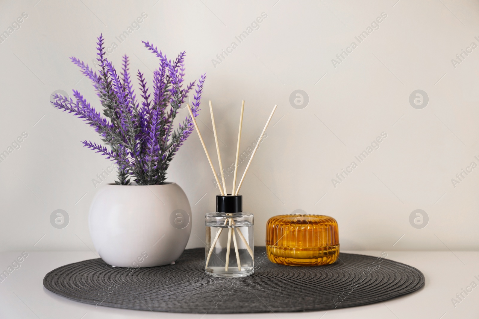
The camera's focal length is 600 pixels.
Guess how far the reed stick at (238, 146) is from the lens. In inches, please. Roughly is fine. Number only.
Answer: 26
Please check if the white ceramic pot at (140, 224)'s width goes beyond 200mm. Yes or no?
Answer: no
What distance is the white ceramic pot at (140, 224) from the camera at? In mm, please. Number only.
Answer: 612
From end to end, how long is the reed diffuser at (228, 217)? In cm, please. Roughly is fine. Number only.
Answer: 18
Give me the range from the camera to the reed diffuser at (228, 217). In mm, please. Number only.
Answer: 607
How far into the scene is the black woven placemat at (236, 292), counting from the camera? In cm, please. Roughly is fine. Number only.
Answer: 54
